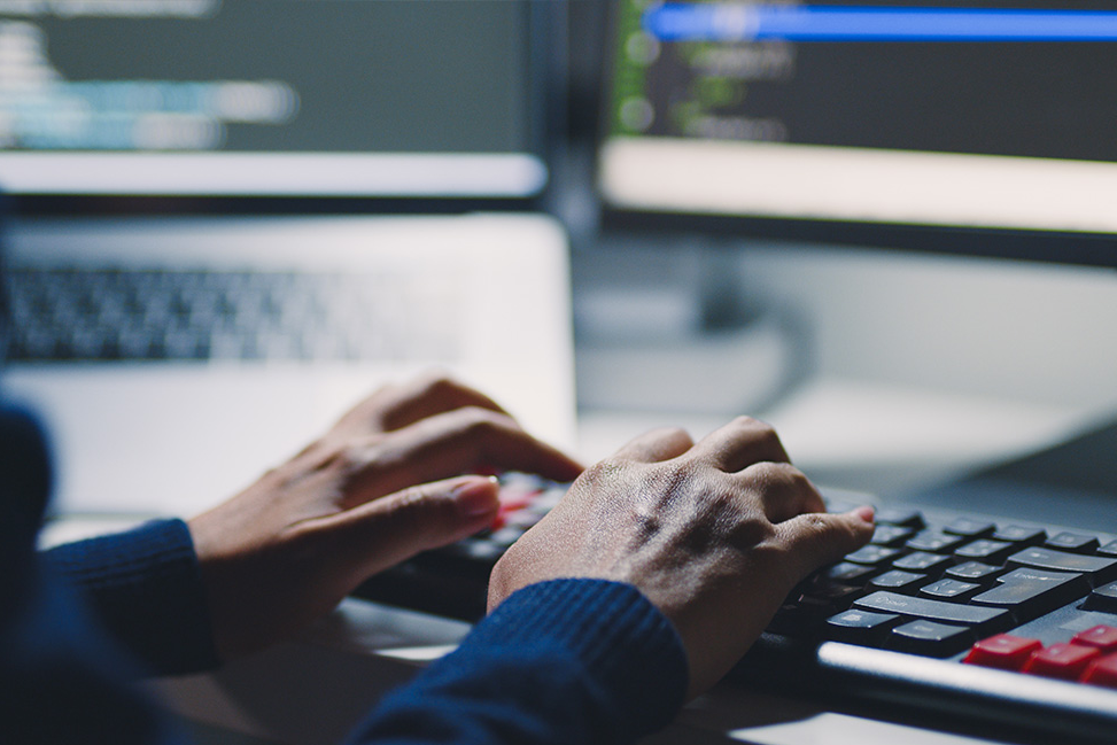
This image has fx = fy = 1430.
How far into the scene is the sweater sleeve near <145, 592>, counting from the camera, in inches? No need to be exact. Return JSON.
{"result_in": 23}
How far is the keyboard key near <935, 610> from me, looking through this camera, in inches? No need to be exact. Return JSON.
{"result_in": 19}
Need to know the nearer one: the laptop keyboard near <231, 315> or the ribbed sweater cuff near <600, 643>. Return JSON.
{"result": "ribbed sweater cuff"}
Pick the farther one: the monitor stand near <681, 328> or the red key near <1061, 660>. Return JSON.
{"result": "monitor stand"}
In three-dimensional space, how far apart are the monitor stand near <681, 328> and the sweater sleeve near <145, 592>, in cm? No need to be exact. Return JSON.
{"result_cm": 46}
